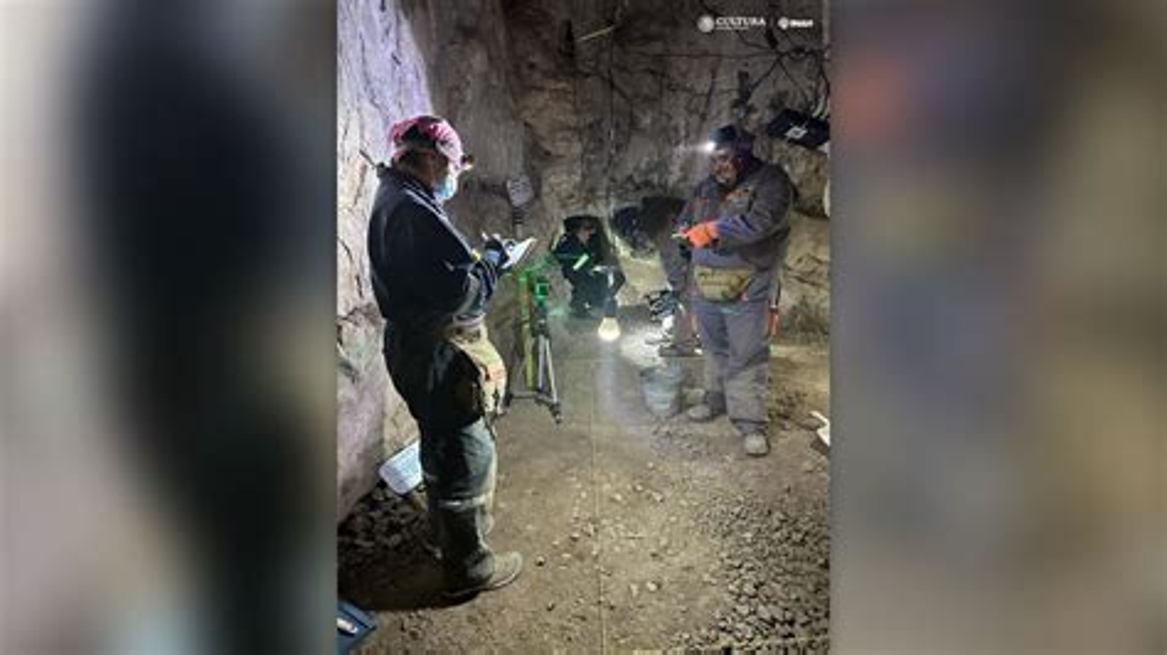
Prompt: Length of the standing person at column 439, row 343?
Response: 171 cm

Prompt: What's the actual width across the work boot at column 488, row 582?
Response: 13 cm

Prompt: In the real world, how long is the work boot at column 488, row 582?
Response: 30 cm

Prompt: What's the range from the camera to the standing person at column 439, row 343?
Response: 267 cm

